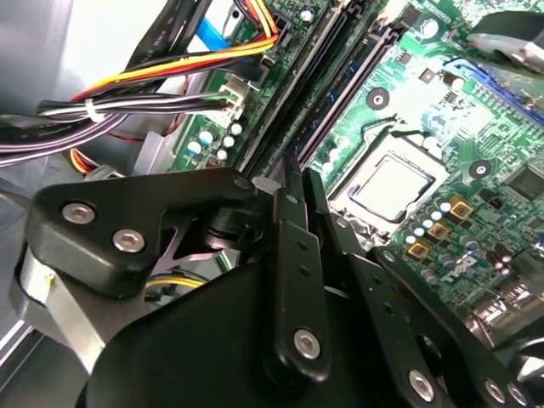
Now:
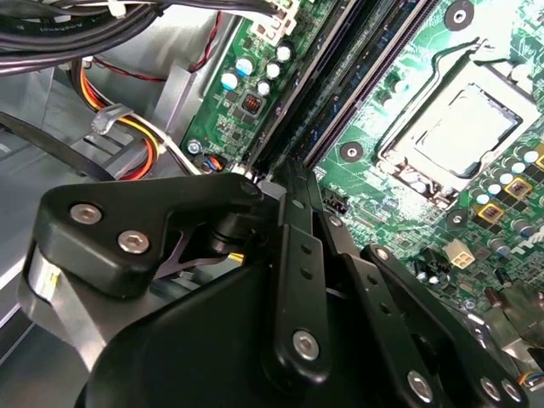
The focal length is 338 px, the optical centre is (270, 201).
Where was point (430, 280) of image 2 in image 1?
hidden
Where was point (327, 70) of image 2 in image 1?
[274, 138]
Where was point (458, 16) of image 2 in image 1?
[377, 99]
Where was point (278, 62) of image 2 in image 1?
[232, 135]
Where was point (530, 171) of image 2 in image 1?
[448, 216]
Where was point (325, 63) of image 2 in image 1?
[272, 134]
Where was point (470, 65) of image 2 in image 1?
[389, 137]
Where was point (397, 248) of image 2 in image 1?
hidden
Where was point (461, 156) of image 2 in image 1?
[391, 205]
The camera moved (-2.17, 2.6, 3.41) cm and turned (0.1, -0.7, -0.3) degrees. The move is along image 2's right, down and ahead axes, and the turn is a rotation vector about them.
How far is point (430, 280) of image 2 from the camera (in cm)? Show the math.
Same point in image 1: hidden, so can't triangulate
Estimated depth ≈ 20.5 cm
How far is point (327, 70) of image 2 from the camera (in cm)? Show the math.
Same point in image 1: (274, 138)
Lens distortion: small
Corrected for the turn = (274, 138) rotated by (-0.1, 0.7, 0.3) degrees = (278, 139)
Shift in y = 139 − 70 = 69 px
Pixels from centre = 139 − 201 = -62 px
Depth = (focal length × move down − pixels from centre × move ahead) / shift = (338 × 2.6 − (-62) × 3.41) / 69 = (878.8 − (-211.42)) / 69 = 1090.22 / 69 = 15.8 cm
